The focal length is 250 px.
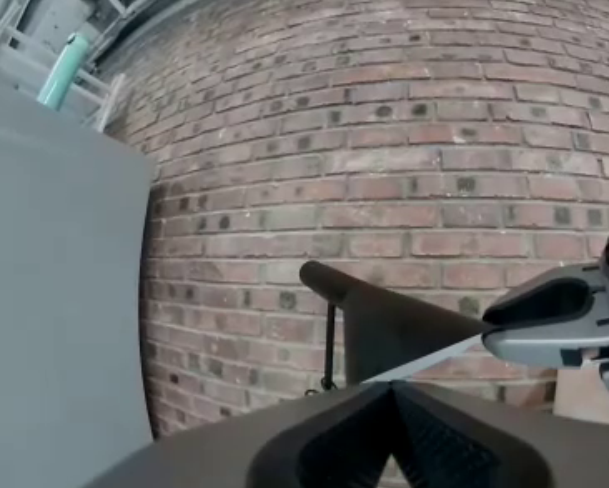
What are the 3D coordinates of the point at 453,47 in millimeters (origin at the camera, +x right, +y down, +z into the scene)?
(322, -501, 459)

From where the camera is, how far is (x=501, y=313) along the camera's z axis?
165mm

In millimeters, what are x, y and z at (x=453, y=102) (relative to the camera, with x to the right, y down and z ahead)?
(299, -320, 441)

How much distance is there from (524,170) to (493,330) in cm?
41.7

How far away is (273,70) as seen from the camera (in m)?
0.667

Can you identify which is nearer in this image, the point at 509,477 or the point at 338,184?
the point at 509,477

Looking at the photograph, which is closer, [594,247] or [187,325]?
[594,247]

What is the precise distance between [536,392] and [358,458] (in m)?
0.490

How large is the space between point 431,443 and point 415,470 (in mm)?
23

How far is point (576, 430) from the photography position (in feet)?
0.100

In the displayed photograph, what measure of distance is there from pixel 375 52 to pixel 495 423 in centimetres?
74.3

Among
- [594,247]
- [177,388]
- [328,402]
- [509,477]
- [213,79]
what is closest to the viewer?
[509,477]

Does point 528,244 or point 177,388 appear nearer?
point 528,244

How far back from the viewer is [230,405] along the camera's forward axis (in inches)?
22.11

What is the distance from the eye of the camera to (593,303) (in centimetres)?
9.3

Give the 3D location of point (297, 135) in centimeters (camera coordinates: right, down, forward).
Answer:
(-2.6, -25.4, 58.8)

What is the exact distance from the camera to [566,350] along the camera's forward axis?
0.093 meters

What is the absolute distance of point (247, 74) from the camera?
709 millimetres

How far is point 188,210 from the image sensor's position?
2.298 ft

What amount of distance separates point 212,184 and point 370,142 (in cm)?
41.6

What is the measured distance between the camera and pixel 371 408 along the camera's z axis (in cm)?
8.3

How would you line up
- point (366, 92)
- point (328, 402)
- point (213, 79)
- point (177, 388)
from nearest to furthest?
point (328, 402)
point (366, 92)
point (177, 388)
point (213, 79)

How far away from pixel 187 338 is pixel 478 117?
868 mm
